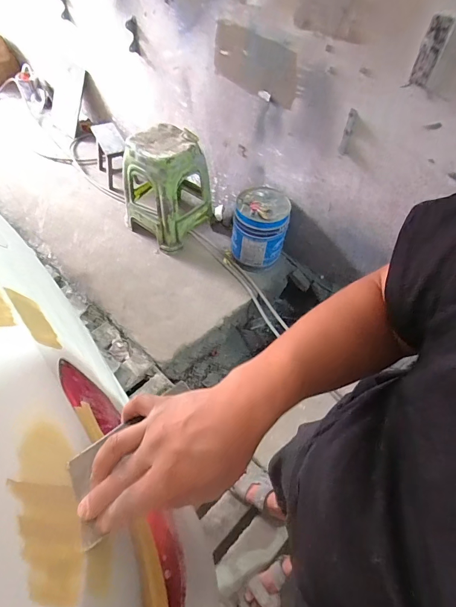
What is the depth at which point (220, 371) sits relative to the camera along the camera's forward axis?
1764mm

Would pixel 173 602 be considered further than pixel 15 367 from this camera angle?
No

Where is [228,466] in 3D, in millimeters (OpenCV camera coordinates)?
(1, 120, 254)

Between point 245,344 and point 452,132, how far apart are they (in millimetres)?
1202

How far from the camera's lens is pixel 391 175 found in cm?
134.8

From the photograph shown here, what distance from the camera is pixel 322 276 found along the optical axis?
180.0 centimetres

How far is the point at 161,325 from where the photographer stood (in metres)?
1.66

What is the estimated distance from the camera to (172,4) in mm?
1752

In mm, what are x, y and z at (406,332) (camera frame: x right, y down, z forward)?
(159, 26, 309)

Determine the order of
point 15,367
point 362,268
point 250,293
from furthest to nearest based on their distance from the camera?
point 250,293 > point 362,268 > point 15,367

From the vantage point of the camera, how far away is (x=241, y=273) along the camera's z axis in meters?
1.92

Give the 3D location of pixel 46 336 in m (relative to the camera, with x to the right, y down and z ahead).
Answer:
(-0.249, 0.046, 0.474)

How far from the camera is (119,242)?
2053 mm

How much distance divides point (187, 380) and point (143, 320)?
1.210 feet

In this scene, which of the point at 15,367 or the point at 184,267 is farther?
the point at 184,267

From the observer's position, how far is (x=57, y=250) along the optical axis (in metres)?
2.01

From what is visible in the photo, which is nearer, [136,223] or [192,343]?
[192,343]

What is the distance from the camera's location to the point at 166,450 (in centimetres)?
24.9

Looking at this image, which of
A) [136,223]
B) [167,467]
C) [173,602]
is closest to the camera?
[167,467]

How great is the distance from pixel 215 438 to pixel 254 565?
1097 mm

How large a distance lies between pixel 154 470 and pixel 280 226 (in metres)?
1.56

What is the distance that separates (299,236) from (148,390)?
1.07m

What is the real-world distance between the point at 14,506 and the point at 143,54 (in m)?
2.43
